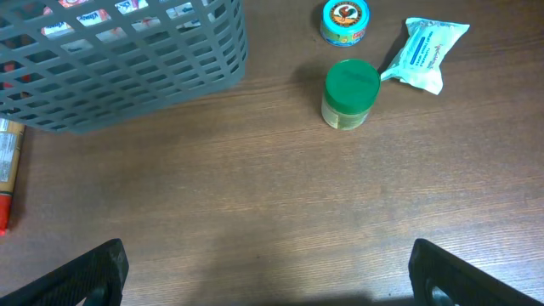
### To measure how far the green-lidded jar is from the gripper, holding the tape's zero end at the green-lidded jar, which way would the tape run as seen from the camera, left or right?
Left.

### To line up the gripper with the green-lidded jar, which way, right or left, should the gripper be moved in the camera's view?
Right.

